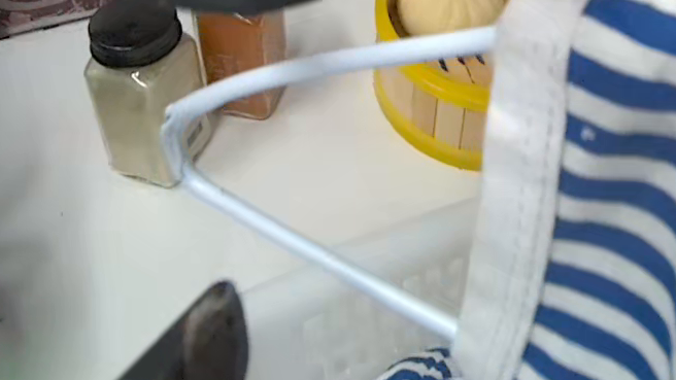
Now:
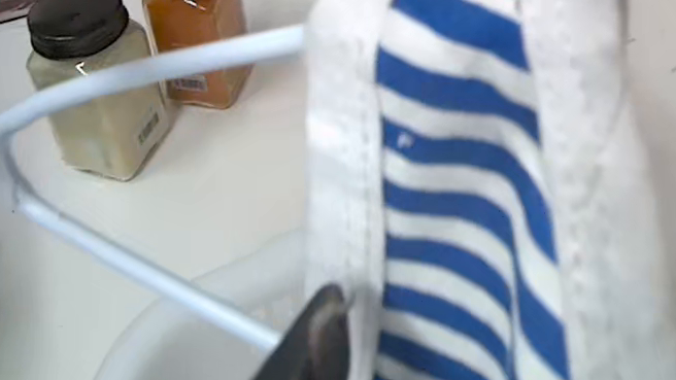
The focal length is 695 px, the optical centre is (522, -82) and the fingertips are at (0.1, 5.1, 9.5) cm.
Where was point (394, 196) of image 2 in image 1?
[568, 183]
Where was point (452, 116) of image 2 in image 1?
[636, 113]
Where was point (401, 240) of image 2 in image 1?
[568, 223]
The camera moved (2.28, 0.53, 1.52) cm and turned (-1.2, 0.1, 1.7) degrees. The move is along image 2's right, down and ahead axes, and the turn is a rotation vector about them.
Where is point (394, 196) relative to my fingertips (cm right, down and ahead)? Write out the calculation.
Same point in image 1: (568, 183)
Lens distortion: small
Without the rotation = (568, 183) rotated by (1.2, -0.1, -1.7) degrees = (574, 165)
Disparity in x = 574 - 394 = 180 px
Pixels from centre = 574 - 522 = 52 px
Depth = (focal length × move right - pixels from centre × move ahead) / disparity = (695 × 2.28 - 52 × 1.52) / 180 = (1584.6 - 79.04) / 180 = 1505.56 / 180 = 8.4 cm
Right of the camera ≈ -1.5 cm
Down from the camera ≈ 3.1 cm
Offset = (right, down, depth) - fingertips = (-1.5, 3.1, 8.4) - (0.1, 5.1, 9.5) = (-1.6, -2.0, -1.1) cm
Between the fingers? no
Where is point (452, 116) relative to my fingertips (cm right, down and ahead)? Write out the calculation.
Same point in image 1: (636, 113)
Lens distortion: small
Without the rotation = (636, 113) rotated by (1.2, -0.1, -1.7) degrees = (640, 94)
Disparity in x = 640 - 452 = 188 px
Pixels from centre = 640 - 522 = 118 px
Depth = (focal length × move right - pixels from centre × move ahead) / disparity = (695 × 2.28 - 118 × 1.52) / 188 = (1584.6 - 179.36) / 188 = 1405.24 / 188 = 7.5 cm
Right of the camera = (x - centre x) × depth / focal length = (452 - 522) × 7.5 / 695 = -0.8 cm
Down from the camera = (y - centre y) × depth / focal length = (116 - (-82)) × 7.5 / 695 = 2.1 cm
Offset = (right, down, depth) - fingertips = (-0.8, 2.1, 7.5) - (0.1, 5.1, 9.5) = (-0.9, -3.0, -2.0) cm
Between the fingers? no
